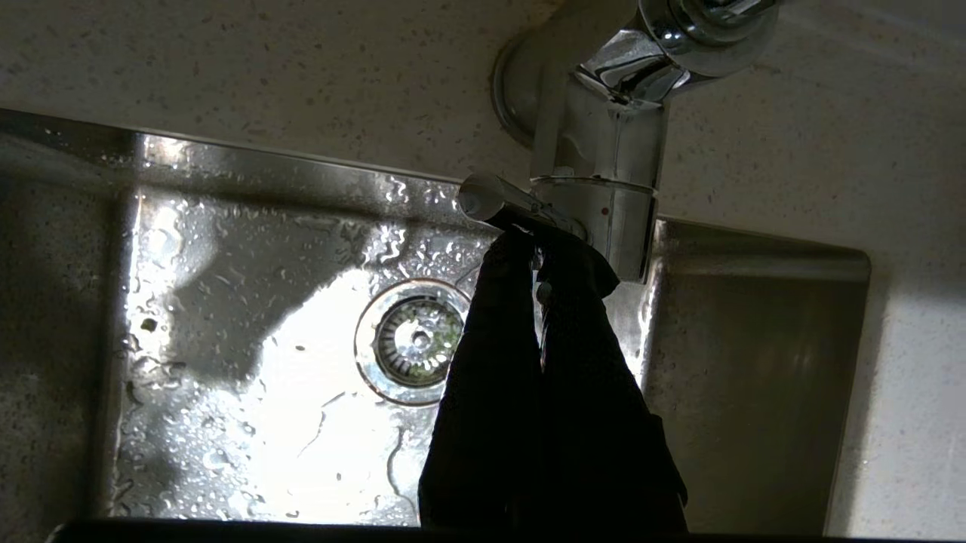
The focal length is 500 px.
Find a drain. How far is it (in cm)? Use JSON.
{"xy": [410, 323], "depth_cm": 44.1}
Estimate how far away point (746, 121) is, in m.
0.269
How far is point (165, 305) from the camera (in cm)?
39.0
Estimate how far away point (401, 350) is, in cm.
44.2
